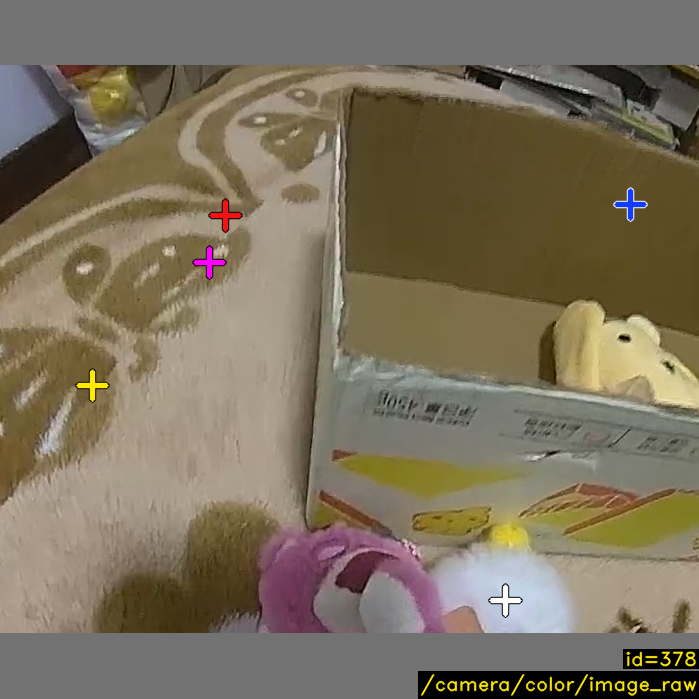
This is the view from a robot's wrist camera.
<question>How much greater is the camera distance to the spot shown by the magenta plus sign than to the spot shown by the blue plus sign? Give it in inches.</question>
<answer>2.4</answer>
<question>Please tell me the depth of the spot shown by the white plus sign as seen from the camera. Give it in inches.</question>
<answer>6.6</answer>
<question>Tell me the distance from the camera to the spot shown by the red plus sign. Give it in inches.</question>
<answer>14.0</answer>
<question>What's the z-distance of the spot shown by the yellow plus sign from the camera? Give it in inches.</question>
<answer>10.3</answer>
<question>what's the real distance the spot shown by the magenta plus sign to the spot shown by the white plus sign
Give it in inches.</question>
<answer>9.1</answer>
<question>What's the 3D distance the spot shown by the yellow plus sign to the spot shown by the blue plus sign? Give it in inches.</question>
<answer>10.6</answer>
